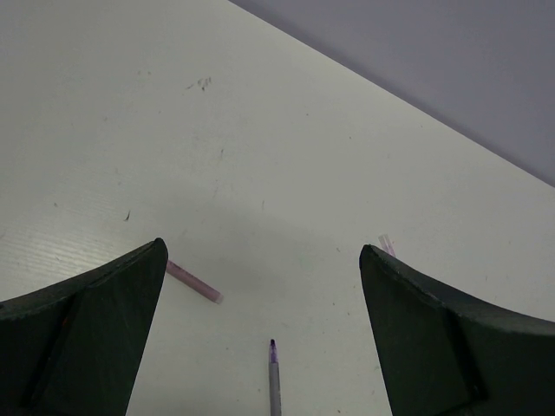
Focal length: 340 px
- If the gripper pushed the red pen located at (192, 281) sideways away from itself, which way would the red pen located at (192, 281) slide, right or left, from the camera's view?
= left
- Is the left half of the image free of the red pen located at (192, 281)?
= no
